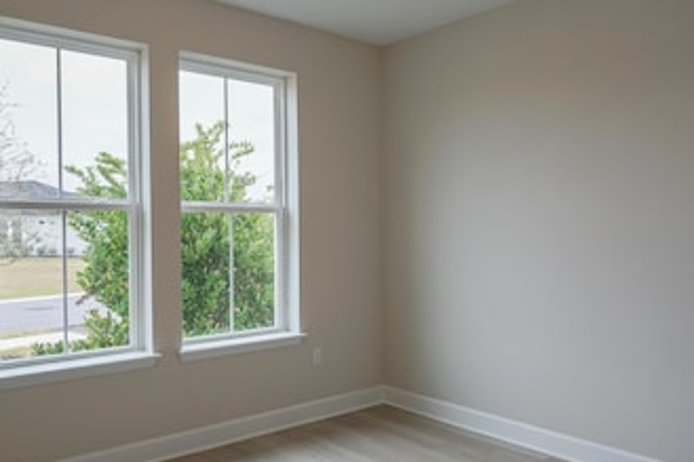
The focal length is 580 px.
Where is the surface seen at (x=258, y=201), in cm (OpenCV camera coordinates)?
(-60, -19, 381)

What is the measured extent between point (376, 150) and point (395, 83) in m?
0.51

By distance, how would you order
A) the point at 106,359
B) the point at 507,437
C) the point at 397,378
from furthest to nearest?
the point at 397,378 → the point at 507,437 → the point at 106,359

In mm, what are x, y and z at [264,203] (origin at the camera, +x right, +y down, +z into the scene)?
(-565, -181, 3834)

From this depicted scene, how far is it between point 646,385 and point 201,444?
245 cm

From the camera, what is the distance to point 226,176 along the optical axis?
364 cm

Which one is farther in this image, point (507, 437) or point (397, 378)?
point (397, 378)

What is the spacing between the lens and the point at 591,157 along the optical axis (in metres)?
3.29

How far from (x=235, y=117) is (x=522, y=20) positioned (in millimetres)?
1853

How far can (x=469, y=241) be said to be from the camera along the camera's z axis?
152 inches

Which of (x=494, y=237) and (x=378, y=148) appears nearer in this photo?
(x=494, y=237)

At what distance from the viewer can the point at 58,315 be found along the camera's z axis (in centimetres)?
289

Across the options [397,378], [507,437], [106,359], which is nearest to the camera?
[106,359]

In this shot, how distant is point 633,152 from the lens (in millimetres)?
3130

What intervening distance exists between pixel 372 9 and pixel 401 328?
2210 mm

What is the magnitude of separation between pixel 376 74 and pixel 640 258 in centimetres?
229

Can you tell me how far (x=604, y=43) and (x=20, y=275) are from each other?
3298 millimetres

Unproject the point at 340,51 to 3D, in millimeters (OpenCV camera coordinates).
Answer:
(-63, -1284, 4182)

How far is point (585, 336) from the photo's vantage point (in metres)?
3.30

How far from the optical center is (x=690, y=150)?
116 inches

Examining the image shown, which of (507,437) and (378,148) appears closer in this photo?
(507,437)

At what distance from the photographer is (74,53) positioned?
3008mm

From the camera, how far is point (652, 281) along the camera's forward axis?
3.05 m
